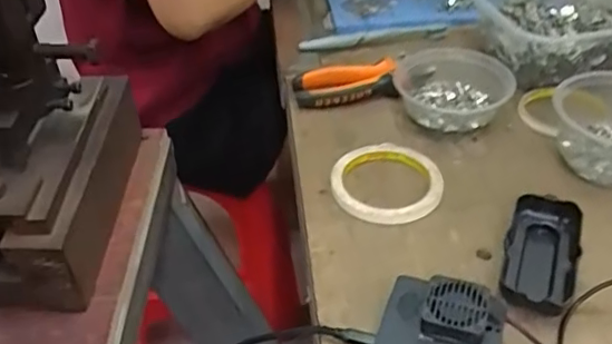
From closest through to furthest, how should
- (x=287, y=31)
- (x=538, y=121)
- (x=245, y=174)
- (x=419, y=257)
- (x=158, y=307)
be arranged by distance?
(x=419, y=257)
(x=538, y=121)
(x=287, y=31)
(x=245, y=174)
(x=158, y=307)

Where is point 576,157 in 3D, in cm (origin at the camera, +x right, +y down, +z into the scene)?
(24.5, -1.3, 57.3)

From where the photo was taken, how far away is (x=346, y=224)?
1.747ft

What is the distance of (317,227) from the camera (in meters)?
0.528

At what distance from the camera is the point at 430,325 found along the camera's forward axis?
407mm

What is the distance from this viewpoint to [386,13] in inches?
30.79

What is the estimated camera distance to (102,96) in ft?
1.955

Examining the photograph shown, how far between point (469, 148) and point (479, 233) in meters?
0.107

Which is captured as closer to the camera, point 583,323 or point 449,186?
point 583,323

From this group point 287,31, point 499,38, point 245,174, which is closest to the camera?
point 499,38

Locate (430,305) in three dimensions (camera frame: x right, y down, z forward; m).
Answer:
(0.081, 0.087, 0.413)

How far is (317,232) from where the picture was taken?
1.721 feet

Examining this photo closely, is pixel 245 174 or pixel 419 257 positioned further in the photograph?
pixel 245 174

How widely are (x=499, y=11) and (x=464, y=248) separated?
0.311 meters

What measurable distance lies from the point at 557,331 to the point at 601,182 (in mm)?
170

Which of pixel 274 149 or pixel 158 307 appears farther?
pixel 158 307

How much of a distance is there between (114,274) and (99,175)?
0.256 metres

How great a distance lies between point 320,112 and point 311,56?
0.107m

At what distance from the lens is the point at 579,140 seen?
58.3 centimetres

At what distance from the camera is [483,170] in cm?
58.0

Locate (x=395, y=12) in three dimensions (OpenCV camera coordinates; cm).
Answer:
(11.0, -19.7, 78.6)

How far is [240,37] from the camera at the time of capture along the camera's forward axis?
849mm

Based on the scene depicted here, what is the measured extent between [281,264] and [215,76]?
44.4cm
